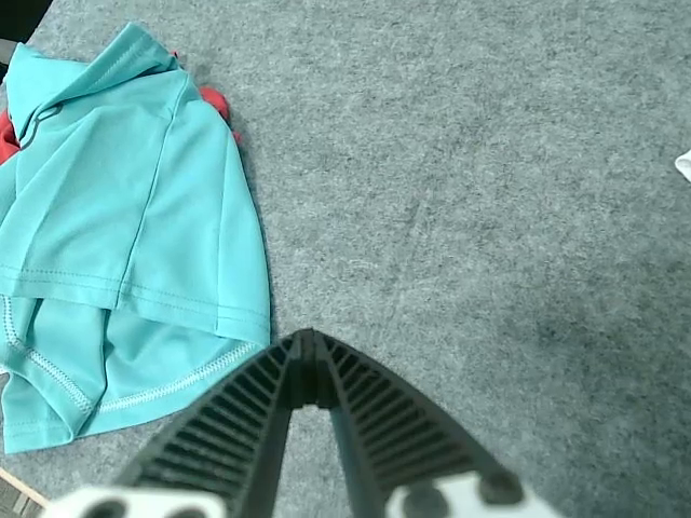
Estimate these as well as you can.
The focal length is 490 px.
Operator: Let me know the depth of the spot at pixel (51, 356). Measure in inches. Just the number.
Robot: 11.9
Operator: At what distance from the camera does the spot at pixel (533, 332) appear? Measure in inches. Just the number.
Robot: 9.9
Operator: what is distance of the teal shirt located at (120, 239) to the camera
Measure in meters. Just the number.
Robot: 0.295
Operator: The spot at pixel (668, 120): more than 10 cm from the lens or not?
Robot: yes
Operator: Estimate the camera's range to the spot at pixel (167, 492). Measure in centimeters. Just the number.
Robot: 7.6
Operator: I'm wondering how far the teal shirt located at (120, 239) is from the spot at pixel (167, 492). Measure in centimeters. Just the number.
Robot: 24.9
